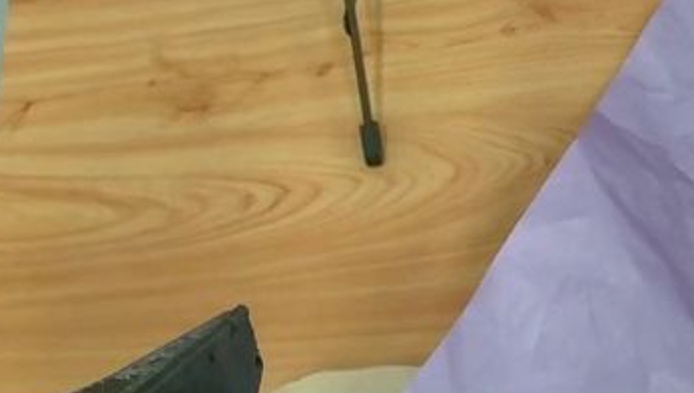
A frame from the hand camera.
Determine whether the spot at pixel [549, 210] or the spot at pixel [659, 52] is closer to the camera.
=> The spot at pixel [549, 210].
what depth is the spot at pixel [170, 138] at
(in m)
=> About 0.462 meters.
Can you measure the spot at pixel [76, 88] to the spot at pixel [152, 286] (m)?
=> About 0.119 meters.
